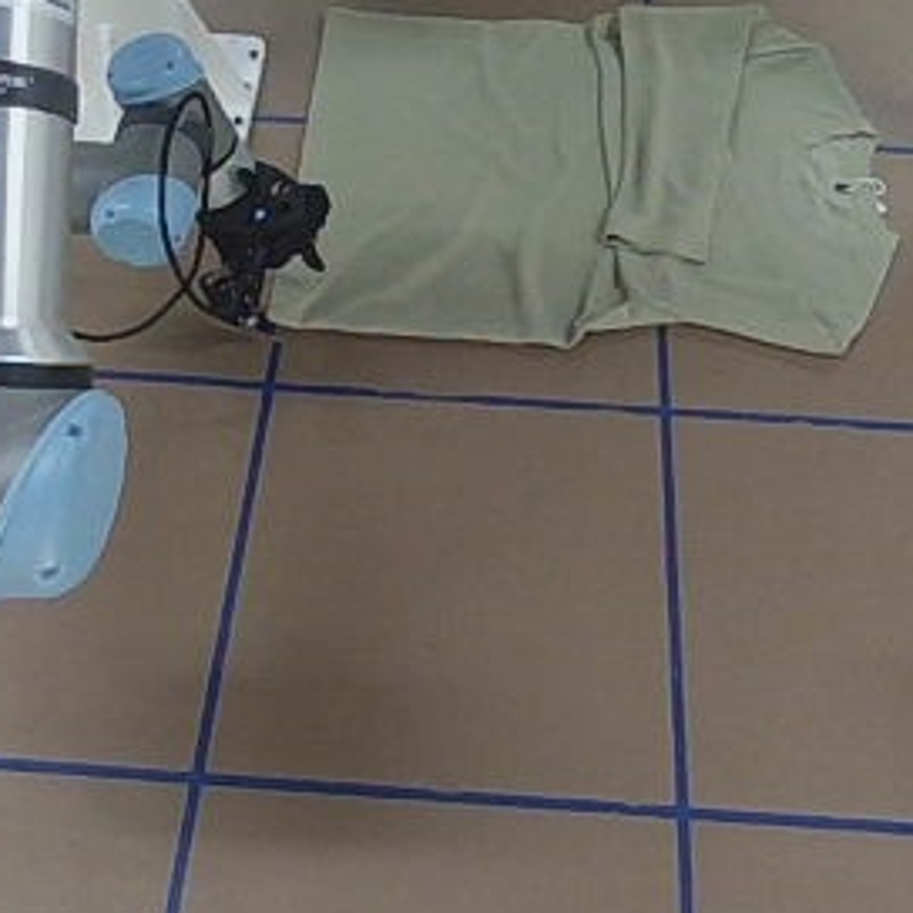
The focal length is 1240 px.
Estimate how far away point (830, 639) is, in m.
1.09
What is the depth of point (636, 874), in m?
0.98
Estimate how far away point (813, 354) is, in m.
1.27
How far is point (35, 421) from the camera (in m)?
0.65
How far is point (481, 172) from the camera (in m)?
1.44
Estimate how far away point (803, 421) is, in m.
1.23
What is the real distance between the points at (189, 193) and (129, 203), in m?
0.06
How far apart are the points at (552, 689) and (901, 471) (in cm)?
41.5
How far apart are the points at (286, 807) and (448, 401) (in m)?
0.43
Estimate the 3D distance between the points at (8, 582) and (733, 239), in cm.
94.5
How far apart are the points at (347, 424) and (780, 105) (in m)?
0.69
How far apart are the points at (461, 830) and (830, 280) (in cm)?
71.7
